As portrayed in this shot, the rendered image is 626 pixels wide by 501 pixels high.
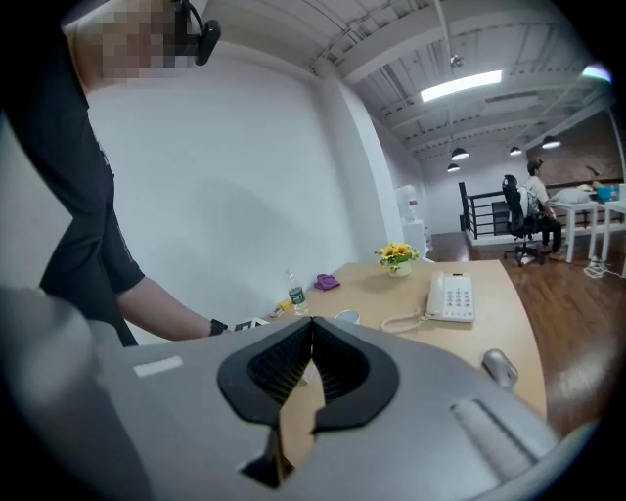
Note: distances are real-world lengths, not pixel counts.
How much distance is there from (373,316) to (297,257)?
0.531 metres

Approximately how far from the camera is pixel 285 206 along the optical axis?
840 mm

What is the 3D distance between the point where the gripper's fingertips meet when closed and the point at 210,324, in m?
0.298

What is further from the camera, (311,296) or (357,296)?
(311,296)

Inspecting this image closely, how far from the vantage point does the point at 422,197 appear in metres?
4.029

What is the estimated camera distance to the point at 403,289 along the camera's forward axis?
59.2 centimetres

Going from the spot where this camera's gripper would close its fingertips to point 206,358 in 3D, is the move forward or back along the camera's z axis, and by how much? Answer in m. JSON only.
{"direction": "back", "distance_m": 0.057}

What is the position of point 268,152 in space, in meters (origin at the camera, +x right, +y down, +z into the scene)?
(-0.274, -0.577, 0.778)

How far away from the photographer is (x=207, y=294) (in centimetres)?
54.7

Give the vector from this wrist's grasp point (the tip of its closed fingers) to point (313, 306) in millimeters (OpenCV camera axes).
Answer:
(4, 230, 578)

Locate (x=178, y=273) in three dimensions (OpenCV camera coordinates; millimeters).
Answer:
(-553, 104, 474)

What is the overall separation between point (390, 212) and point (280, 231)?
1.052 metres

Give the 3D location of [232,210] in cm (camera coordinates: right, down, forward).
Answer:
(-39.1, -17.8, 64.3)

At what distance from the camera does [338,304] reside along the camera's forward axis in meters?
0.642

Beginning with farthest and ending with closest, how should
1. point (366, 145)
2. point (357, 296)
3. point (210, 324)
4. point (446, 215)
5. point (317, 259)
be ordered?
point (446, 215), point (366, 145), point (317, 259), point (357, 296), point (210, 324)

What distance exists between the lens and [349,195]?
1.261m

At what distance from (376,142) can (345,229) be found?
1012 mm

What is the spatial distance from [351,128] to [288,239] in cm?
111.1

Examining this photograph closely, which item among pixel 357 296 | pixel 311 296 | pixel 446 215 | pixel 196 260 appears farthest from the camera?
pixel 446 215

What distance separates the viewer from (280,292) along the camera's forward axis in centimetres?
78.6

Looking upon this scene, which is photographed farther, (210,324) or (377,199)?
(377,199)

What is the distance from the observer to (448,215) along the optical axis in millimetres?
4054

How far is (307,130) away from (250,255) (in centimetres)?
105.4

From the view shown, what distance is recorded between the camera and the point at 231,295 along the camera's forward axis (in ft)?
2.016

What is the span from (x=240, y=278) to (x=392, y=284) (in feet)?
2.418

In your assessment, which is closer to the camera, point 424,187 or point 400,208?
point 400,208

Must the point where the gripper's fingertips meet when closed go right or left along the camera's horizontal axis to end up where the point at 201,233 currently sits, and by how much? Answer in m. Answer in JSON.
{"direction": "left", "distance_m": 0.482}
